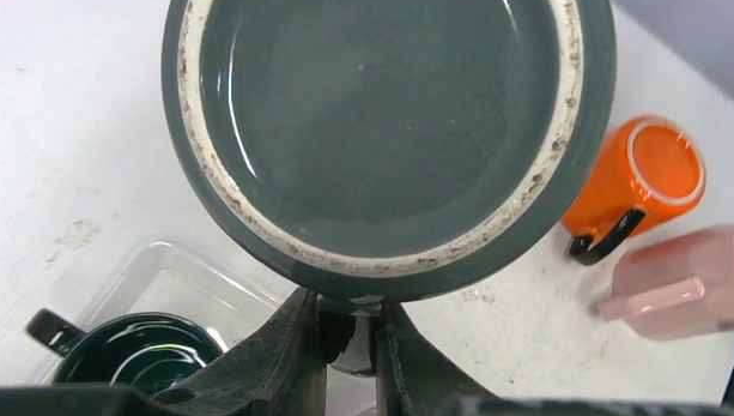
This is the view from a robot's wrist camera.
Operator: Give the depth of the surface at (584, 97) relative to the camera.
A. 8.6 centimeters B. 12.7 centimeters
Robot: A
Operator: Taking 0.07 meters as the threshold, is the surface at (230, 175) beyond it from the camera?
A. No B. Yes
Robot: B
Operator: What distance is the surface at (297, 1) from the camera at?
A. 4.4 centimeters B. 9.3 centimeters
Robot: B
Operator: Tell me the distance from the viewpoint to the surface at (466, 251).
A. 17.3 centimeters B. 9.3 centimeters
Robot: B
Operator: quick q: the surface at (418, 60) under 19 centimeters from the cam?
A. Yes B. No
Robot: A
